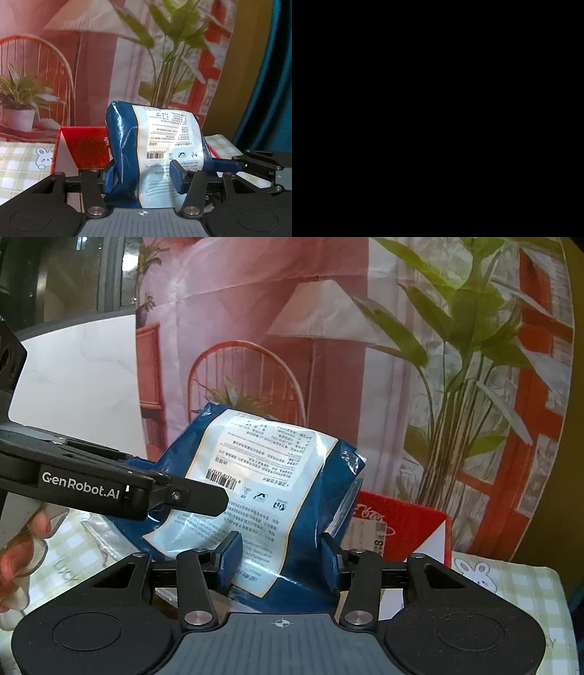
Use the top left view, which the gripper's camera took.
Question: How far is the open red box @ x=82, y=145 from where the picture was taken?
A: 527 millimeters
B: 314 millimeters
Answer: B

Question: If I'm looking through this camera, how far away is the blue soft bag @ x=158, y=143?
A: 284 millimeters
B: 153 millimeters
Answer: B

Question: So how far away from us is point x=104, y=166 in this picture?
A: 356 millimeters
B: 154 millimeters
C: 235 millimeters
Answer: A

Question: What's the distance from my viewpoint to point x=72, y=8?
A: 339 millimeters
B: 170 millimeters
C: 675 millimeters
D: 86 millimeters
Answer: A

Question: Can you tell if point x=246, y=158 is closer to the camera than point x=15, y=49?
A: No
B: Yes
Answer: B

